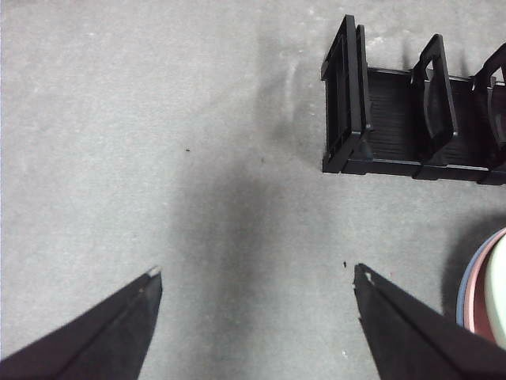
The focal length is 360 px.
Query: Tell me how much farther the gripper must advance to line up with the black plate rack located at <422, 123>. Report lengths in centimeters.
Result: Approximately 25.6 centimeters.
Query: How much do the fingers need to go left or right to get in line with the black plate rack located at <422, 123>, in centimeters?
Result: Roughly 16.3 centimeters to the right.
